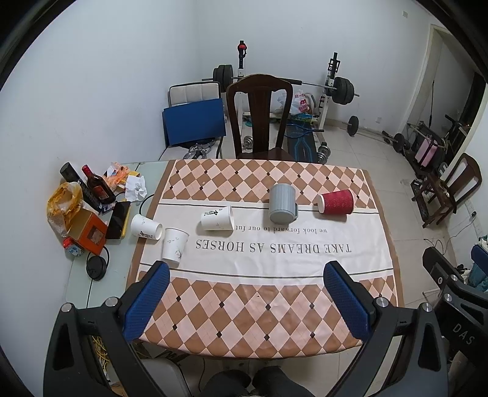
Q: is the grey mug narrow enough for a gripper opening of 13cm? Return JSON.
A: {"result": true}
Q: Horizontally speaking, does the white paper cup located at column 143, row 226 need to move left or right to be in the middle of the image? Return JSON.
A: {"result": "right"}
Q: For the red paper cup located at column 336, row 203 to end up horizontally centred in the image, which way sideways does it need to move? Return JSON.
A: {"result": "left"}
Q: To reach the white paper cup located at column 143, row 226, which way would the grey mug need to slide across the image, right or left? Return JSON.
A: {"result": "left"}
